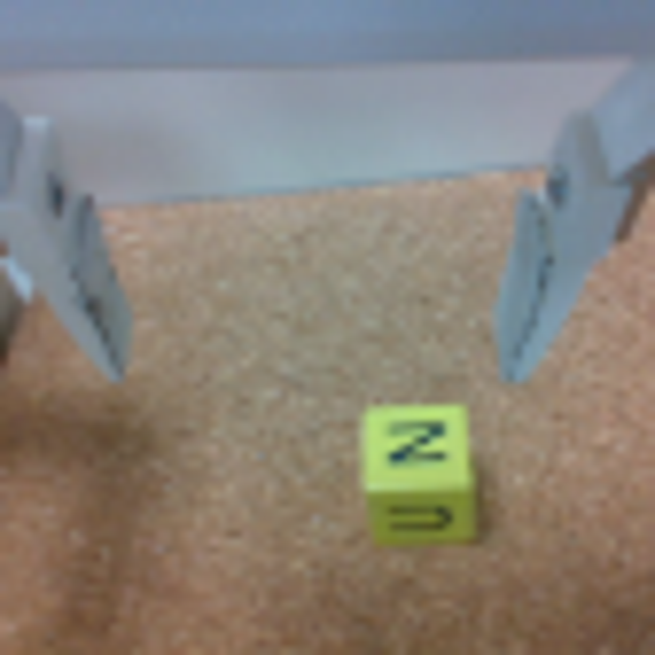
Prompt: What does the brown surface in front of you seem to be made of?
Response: It looks like cork.

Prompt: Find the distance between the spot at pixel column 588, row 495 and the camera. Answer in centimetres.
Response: 29.1 centimetres

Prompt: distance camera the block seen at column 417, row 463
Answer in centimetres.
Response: 27.0 centimetres

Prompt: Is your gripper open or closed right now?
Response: It's open.

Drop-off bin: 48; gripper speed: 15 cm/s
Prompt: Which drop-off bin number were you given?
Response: Bin 48.

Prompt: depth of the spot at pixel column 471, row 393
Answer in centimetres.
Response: 32.9 centimetres

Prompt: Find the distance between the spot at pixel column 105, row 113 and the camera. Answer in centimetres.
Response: 41.6 centimetres

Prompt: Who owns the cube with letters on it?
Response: I can't tell from the photo who owns the cube.

